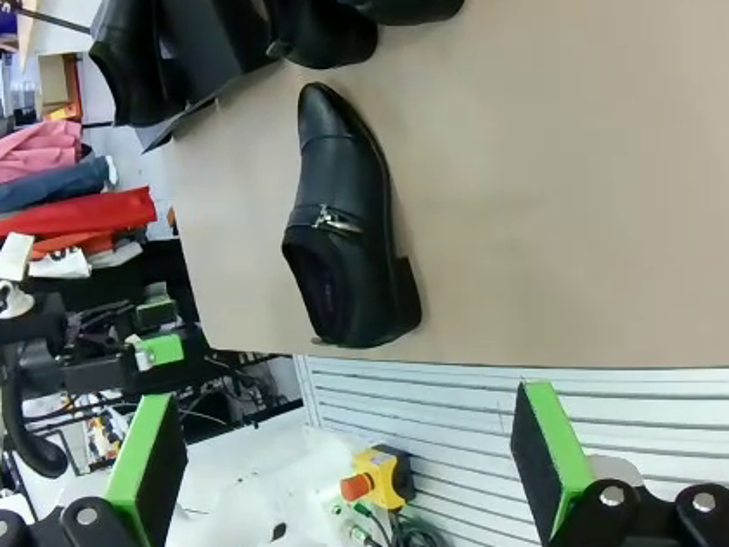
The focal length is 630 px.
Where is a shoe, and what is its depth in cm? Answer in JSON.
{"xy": [359, 289], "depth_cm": 56.4}
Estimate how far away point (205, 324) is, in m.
1.127
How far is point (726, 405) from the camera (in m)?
0.467
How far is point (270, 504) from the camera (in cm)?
93.4
